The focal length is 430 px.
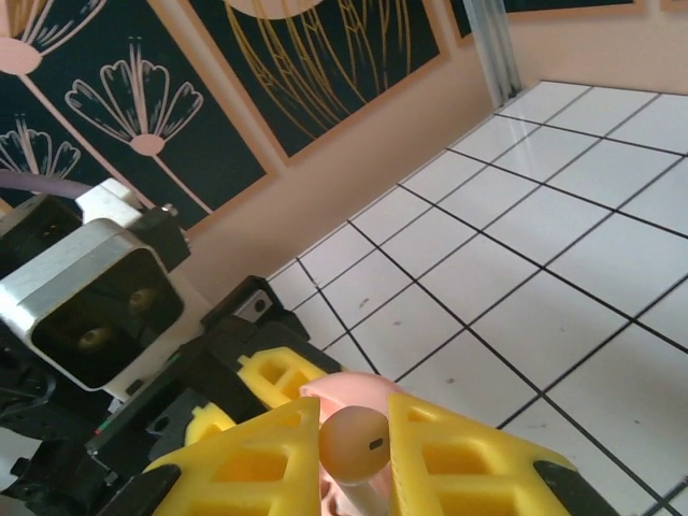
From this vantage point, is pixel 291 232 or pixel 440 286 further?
pixel 291 232

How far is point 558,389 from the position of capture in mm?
342

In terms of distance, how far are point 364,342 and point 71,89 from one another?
484mm

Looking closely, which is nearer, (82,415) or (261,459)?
(261,459)

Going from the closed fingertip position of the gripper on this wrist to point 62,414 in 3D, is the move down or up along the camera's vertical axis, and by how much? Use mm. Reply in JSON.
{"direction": "down", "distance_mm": 55}

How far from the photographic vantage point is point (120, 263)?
0.414ft

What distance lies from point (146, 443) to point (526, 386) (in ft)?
1.000

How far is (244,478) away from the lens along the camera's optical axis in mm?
72

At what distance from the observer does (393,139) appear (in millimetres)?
732

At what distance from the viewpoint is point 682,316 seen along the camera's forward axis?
1.103ft

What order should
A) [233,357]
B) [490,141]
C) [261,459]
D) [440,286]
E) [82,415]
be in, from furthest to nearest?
[490,141], [440,286], [82,415], [233,357], [261,459]

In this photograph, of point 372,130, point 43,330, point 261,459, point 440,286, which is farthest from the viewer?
point 372,130

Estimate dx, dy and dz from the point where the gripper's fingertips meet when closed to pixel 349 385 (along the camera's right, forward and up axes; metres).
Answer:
(0.000, 0.030, -0.001)

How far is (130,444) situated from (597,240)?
1.446 ft

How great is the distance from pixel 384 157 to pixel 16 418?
2.039 ft

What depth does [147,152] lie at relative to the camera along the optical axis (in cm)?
59.8

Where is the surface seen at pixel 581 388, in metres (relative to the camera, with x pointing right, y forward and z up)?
(0.189, 0.335, -0.100)

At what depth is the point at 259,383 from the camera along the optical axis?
0.501 feet

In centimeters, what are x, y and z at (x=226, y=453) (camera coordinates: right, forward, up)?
(-1.9, 6.9, -3.1)

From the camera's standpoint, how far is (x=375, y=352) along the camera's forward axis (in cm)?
46.1

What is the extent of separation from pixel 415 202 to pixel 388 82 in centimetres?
21.7

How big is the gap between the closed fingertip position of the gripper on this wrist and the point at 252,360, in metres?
0.075

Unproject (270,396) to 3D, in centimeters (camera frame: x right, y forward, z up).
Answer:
(-2.6, 15.0, -4.7)

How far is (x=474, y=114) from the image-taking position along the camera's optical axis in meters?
0.770

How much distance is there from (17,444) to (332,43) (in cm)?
61.1

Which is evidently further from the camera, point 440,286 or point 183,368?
point 440,286

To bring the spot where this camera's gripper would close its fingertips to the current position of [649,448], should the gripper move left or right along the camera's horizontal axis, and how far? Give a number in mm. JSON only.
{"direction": "right", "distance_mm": 207}
